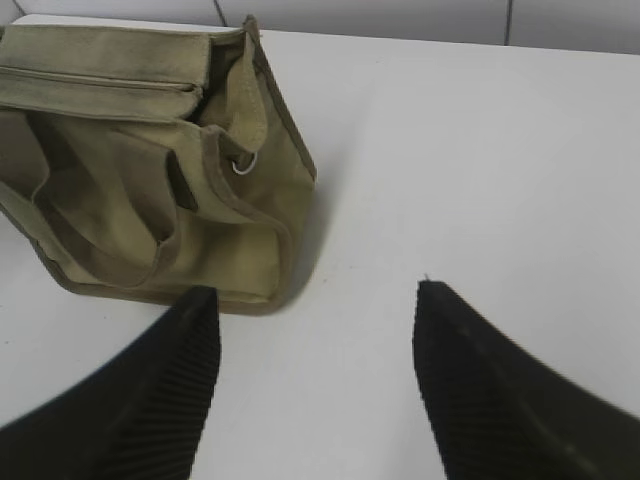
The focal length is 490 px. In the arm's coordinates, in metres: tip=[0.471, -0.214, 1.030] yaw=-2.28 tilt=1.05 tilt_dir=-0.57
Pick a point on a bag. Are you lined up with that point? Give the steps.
Bag: at (158, 170)
Going straight down, the gripper lands at: (399, 470)
Gap right in the image ≈ -0.116 m
Gap up in the image ≈ 0.147 m
Image right, in the arm's axes = (cos(yaw), sin(yaw)) = (cos(-2.28), sin(-2.28)) = (-0.651, -0.759)
Image up, in the arm's axes = (-sin(yaw), cos(yaw)) = (0.759, -0.651)
Move = gap right × image right + gap up × image up = -0.116 × (-0.651, -0.759) + 0.147 × (0.759, -0.651) = (0.187, -0.008) m
New position = tip + move = (0.471, -0.214) + (0.187, -0.008) = (0.658, -0.222) m
Distance to move = √(0.187² + (-0.008)²) = 0.187 m
Lined up (within 0.02 m)? 0.187 ≥ 0.02, so no
